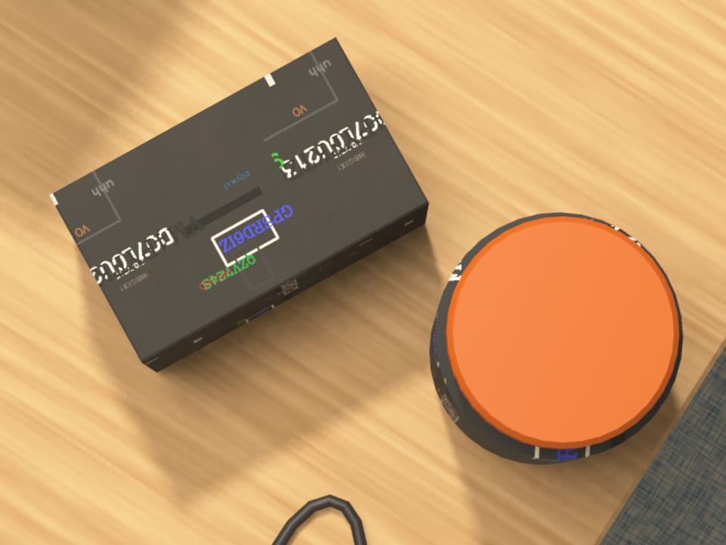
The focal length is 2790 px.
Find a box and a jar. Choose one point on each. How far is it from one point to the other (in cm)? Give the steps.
Box: at (242, 206), depth ~ 97.9 cm
Jar: at (555, 339), depth ~ 92.1 cm
Offset in the image plane ~ 11.5 cm
Depth offset = 97.9 - 92.1 = 5.8 cm
Total distance = sqrt(offset in the image plane**2 + depth offset**2) = sqrt(11.5**2 + 5.8**2) = 12.9 cm
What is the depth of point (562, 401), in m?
0.919
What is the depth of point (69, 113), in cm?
105.5
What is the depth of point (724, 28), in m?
1.057
